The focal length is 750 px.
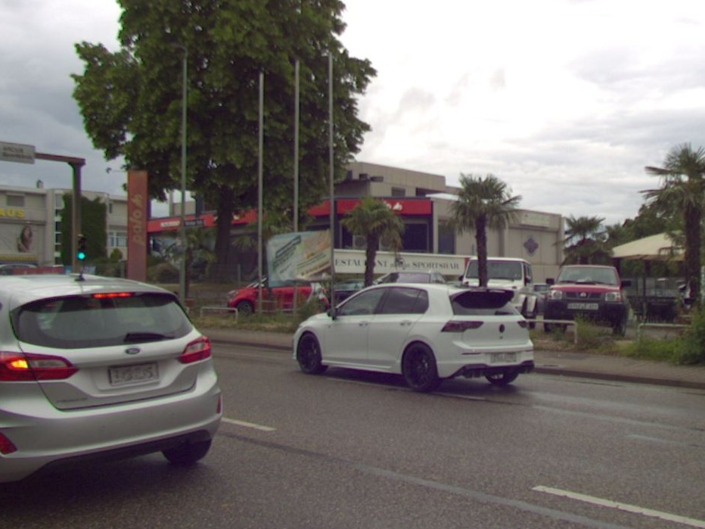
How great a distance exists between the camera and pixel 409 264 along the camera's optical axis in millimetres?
37345

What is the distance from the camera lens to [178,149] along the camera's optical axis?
29232 millimetres

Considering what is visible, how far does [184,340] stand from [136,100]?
29.2 metres

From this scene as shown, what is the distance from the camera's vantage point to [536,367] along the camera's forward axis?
9.22 meters

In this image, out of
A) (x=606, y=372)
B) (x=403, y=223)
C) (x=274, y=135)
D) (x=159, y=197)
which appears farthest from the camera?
(x=159, y=197)

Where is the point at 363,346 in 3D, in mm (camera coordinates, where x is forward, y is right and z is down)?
(10887, 171, 1146)

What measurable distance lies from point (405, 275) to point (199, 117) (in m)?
10.4

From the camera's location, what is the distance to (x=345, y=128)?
103ft

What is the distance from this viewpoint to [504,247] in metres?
49.0

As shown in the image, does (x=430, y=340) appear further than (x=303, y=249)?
No

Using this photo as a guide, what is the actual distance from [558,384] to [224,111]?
22.8m

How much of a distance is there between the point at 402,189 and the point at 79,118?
30.0 metres

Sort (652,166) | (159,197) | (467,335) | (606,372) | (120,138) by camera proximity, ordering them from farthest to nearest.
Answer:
1. (159,197)
2. (120,138)
3. (652,166)
4. (606,372)
5. (467,335)

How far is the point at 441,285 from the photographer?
1002 cm

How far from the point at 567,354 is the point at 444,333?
1695 millimetres

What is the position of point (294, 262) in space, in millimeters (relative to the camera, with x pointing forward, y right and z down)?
(21702, -1607, -51)

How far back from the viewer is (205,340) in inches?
215

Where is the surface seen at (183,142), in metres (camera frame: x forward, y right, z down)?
(24.79, -5.34, -3.79)

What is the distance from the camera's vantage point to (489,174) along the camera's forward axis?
17.8 m

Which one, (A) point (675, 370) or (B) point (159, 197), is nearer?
(A) point (675, 370)

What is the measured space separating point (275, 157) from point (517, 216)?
46.9 ft

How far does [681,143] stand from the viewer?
13458 millimetres

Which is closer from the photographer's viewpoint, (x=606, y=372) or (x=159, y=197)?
(x=606, y=372)
